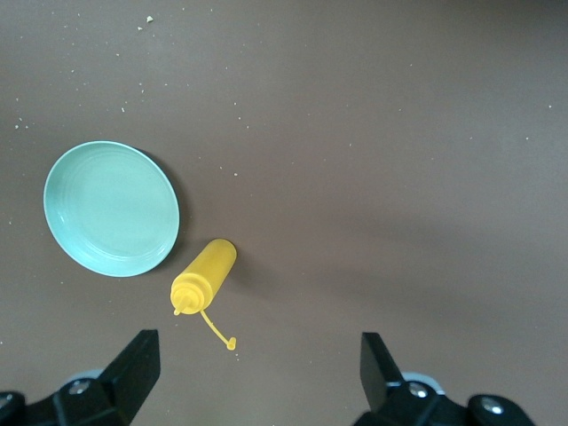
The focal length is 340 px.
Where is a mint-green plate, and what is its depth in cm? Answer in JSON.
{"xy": [111, 208], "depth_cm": 50.4}
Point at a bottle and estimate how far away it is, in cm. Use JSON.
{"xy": [196, 286], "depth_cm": 37.2}
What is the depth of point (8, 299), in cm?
55.9
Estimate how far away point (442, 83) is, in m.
0.44
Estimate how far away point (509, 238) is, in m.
0.48
